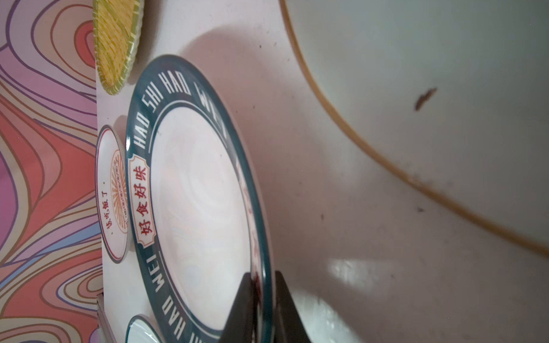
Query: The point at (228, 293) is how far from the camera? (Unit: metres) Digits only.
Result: 0.124
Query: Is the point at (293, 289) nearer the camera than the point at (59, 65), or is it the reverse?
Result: point at (293, 289)
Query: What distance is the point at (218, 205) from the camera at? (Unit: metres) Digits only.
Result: 0.121
